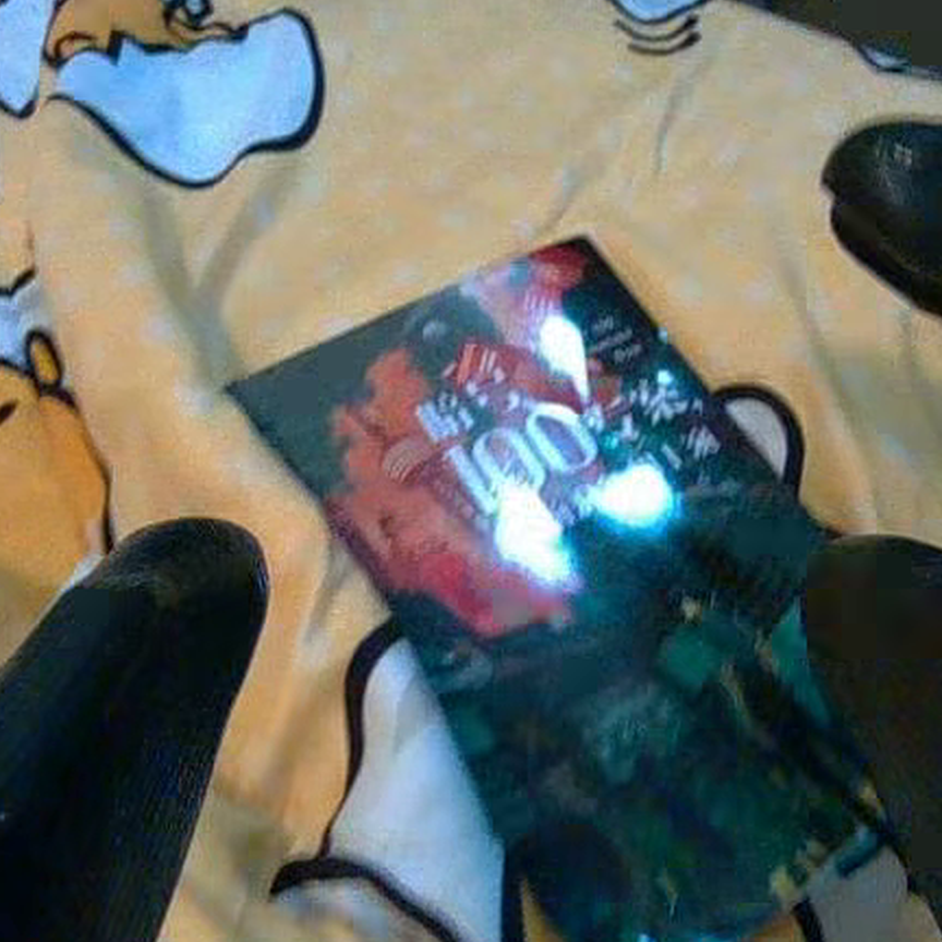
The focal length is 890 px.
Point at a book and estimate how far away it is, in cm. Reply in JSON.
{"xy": [585, 550], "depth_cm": 24.9}
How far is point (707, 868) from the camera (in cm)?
21.0
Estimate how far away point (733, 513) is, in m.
0.260
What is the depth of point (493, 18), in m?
0.414
